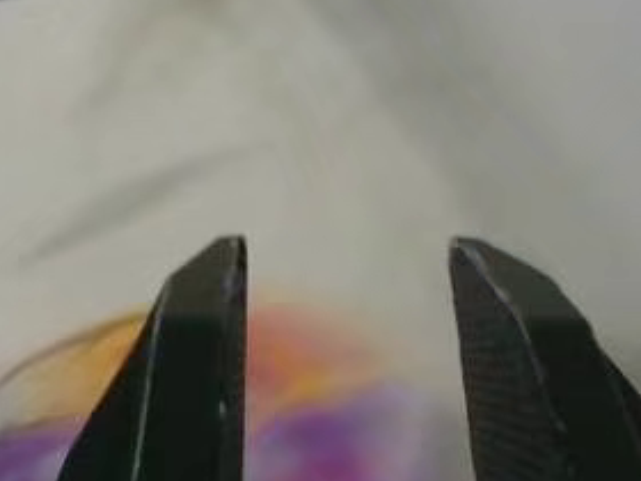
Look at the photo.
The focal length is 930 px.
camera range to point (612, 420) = 8 centimetres
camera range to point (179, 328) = 9 centimetres
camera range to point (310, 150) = 21 centimetres
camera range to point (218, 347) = 9 centimetres
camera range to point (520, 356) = 9 centimetres
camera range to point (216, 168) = 21 centimetres
